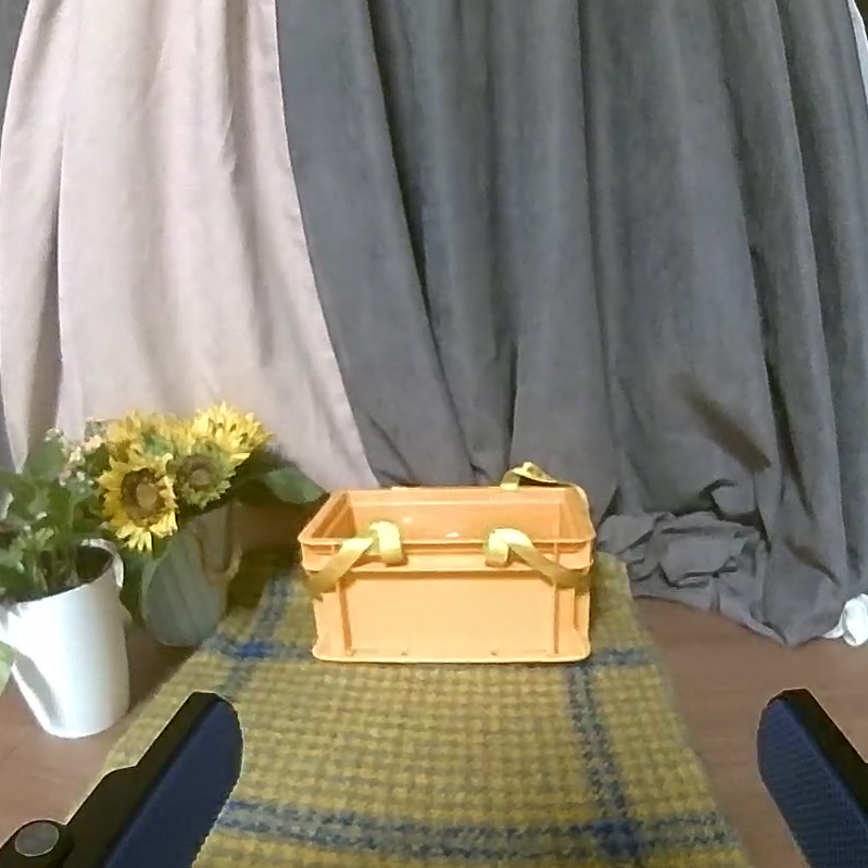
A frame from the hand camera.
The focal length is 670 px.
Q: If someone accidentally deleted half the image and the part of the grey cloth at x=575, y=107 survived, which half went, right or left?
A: left
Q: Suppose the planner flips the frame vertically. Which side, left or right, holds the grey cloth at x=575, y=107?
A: right
